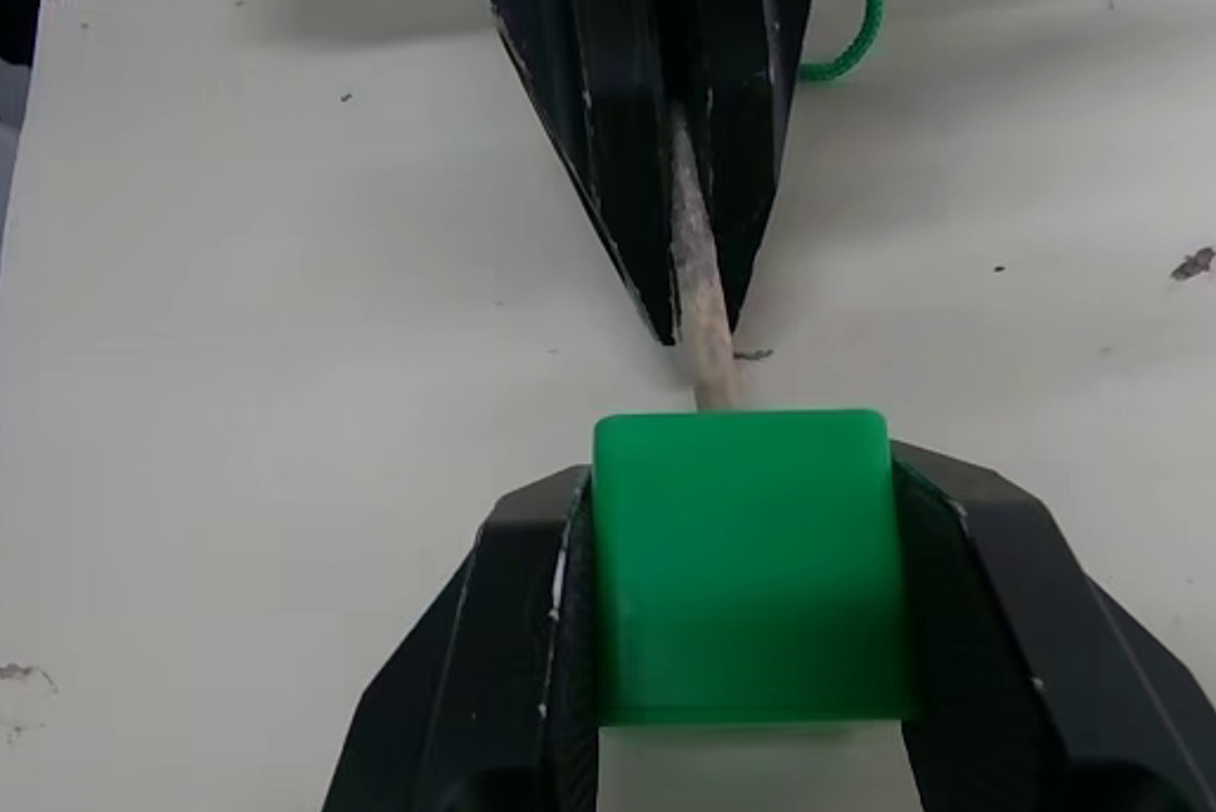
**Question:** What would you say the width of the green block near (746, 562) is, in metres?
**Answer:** 0.026 metres

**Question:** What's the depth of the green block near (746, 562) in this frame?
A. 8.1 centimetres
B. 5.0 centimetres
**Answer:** A. 8.1 centimetres

